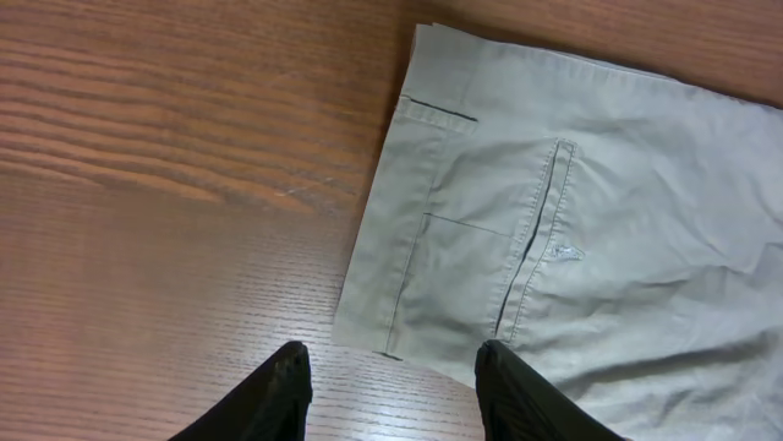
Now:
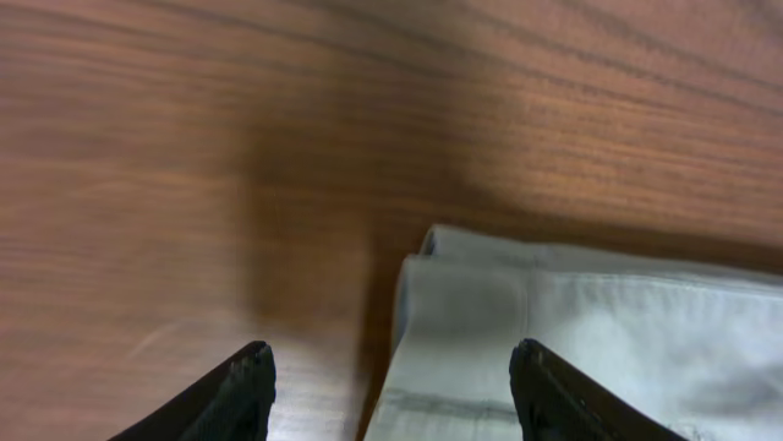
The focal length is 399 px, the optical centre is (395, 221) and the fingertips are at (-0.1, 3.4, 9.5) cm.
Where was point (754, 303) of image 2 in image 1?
[612, 73]
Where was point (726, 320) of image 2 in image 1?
[595, 85]
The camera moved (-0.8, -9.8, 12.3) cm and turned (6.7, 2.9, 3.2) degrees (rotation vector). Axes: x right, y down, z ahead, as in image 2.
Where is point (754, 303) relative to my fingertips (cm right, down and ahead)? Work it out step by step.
Match in image 1: (612, 73)
Lens distortion: small
With the camera's turn undone = (612, 73) rotated by (-6.7, -2.9, -3.2) degrees = (573, 117)
Parallax in y = 117 - 303 = -186 px
Pixels from centre = 117 - 221 = -104 px
Depth = (focal length * move down - pixels from centre * move ahead) / parallax = (399 * (-9.8) - (-104) * 12.3) / (-186) = (-3910.2 - (-1279.2)) / (-186) = -2631 / (-186) = 14.1 cm
Right of the camera: about 12.9 cm
Down from the camera: about 2.9 cm
From the fingertips = (right, down, depth) - fingertips = (12.9, 2.9, 14.1) - (-0.1, 3.4, 9.5) = (13.0, -0.5, 4.6) cm
Between the fingers? no
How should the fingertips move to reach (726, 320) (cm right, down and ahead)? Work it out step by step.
Match in image 1: (595, 85)
Lens distortion: small
With the camera's turn undone = (595, 85) rotated by (-6.7, -2.9, -3.2) degrees = (558, 128)
Parallax in y = 128 - 320 = -192 px
Pixels from centre = 128 - 221 = -93 px
Depth = (focal length * move down - pixels from centre * move ahead) / parallax = (399 * (-9.8) - (-93) * 12.3) / (-192) = (-3910.2 - (-1143.9)) / (-192) = -2766.3 / (-192) = 14.4 cm
Right of the camera: about 12.1 cm
Down from the camera: about 3.6 cm
From the fingertips = (right, down, depth) - fingertips = (12.1, 3.6, 14.4) - (-0.1, 3.4, 9.5) = (12.2, 0.2, 4.9) cm
Between the fingers? no
